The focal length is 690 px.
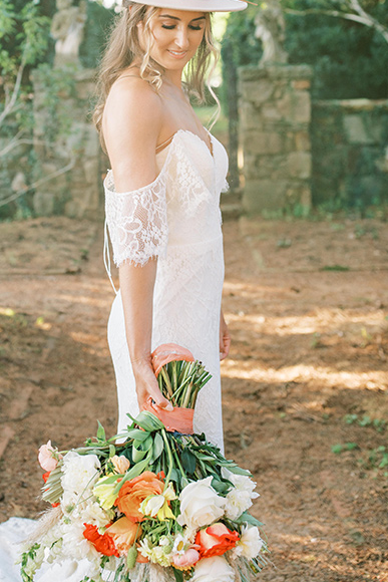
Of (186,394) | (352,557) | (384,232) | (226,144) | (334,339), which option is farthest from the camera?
(226,144)

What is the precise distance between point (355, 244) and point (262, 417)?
433cm

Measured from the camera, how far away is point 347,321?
5616mm

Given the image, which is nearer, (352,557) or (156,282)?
(156,282)

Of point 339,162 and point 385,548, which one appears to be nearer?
point 385,548

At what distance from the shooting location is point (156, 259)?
1780 mm

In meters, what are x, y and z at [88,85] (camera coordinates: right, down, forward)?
(-1.45, -2.81, 9.37)

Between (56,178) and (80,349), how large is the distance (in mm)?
4968

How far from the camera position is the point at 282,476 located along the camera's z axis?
3.61m

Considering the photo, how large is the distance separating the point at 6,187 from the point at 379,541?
8.33 metres

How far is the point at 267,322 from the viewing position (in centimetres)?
580

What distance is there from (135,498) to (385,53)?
11117 mm

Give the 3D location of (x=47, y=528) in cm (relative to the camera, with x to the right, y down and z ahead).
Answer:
(-35, 57, 167)

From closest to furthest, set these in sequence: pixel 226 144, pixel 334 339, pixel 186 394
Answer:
pixel 186 394 < pixel 334 339 < pixel 226 144

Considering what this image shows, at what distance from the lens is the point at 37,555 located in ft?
5.60

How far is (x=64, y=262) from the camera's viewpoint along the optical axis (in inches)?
297

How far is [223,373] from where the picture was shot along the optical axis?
193 inches

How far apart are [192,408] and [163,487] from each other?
261mm

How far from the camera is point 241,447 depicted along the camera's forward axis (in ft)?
12.8

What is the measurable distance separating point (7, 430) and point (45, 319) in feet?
6.14

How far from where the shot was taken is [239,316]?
19.6ft

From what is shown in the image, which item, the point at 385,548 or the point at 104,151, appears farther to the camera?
the point at 385,548

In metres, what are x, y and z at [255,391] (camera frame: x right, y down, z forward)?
(0.41, 0.67, 4.60)
